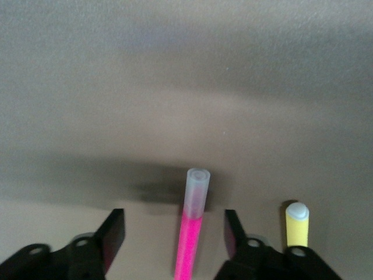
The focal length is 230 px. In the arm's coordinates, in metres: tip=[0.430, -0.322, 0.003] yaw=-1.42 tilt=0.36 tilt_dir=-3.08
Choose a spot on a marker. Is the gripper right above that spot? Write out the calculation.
Marker: pixel (190, 245)
Going straight down, the gripper lands at: (175, 214)
Gap right in the picture ~ 0.011 m
Gap up in the picture ~ -0.025 m
Picture right, in the arm's axes = (cos(yaw), sin(yaw)) = (cos(-1.42), sin(-1.42)) = (0.150, -0.989)
Picture up, in the arm's axes = (-sin(yaw), cos(yaw)) = (0.989, 0.150)
Move = gap right * picture right + gap up * picture up = 0.011 * (0.150, -0.989) + (-0.025) * (0.989, 0.150) = (-0.023, -0.015) m
New position = tip + move = (0.430, -0.322) + (-0.023, -0.015) = (0.407, -0.337) m
Length of the move = sqrt((-0.023)**2 + (-0.015)**2) = 0.027 m
Lined up (within 0.02 m)? 0.027 >= 0.02, so no
